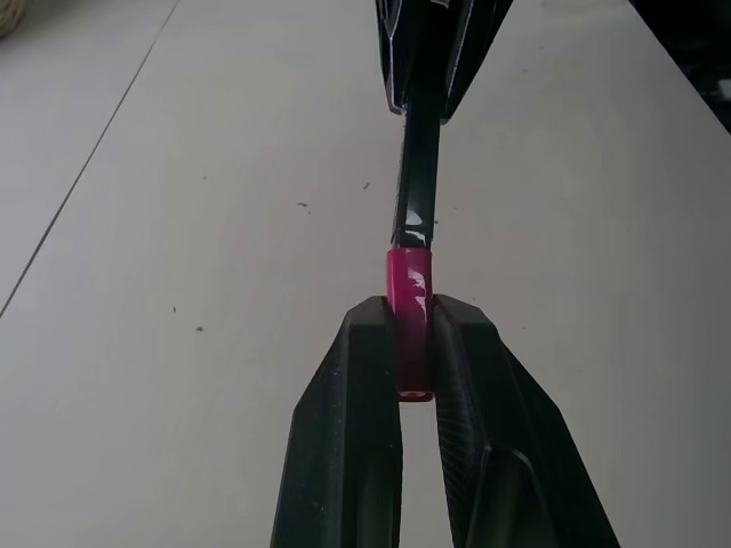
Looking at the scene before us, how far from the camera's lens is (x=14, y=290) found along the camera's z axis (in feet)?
0.77

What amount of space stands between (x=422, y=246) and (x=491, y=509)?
5.5 cm

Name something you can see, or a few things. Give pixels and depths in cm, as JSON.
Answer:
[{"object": "cap", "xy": [411, 300], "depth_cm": 9.4}]

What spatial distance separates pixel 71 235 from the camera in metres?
0.26

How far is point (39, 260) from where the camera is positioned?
247mm

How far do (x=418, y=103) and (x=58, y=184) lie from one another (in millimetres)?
276

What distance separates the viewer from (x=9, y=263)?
0.820 ft

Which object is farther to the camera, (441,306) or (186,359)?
(186,359)

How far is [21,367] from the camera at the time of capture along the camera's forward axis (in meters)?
0.20

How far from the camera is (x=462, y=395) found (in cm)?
6.9

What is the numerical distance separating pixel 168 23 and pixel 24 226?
253mm

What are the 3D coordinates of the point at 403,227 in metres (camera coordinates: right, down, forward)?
(0.009, -0.011, 0.102)

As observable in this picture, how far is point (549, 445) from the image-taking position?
60 millimetres

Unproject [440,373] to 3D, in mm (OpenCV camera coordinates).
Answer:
(14, 18, 83)

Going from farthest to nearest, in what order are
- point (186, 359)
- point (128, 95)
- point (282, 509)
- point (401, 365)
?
point (128, 95), point (186, 359), point (401, 365), point (282, 509)

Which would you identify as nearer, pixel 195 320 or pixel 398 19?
pixel 398 19

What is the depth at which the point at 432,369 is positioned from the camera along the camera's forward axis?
0.09 meters

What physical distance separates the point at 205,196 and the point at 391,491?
0.23m
